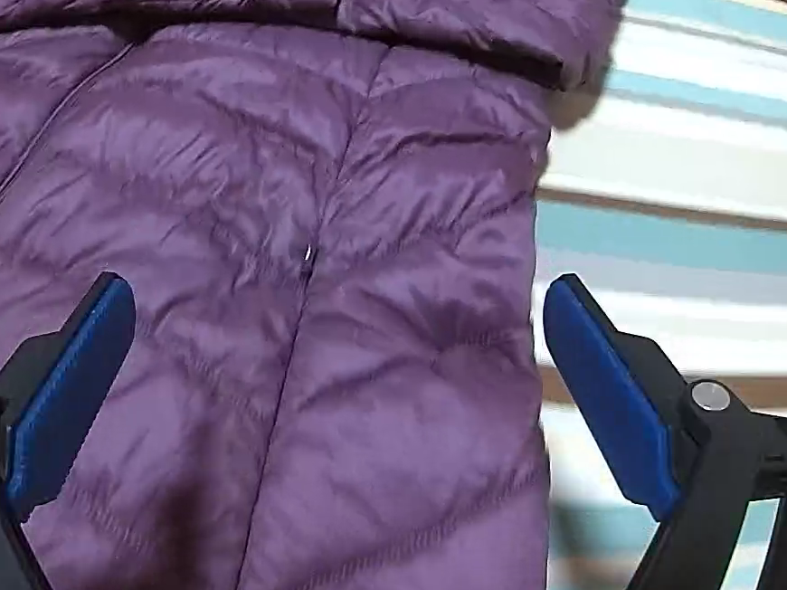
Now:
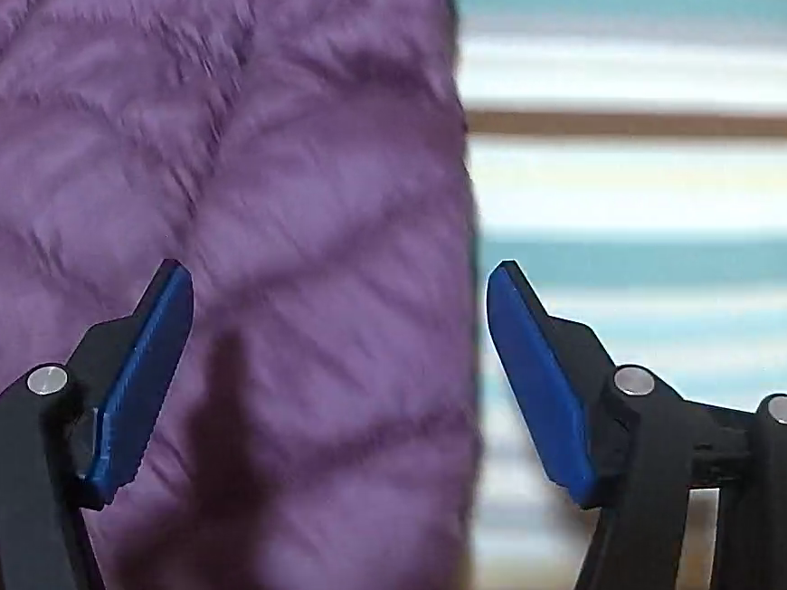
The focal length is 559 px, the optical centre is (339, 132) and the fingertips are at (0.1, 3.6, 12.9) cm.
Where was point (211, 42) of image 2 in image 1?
[268, 246]
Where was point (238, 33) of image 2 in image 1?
[301, 242]
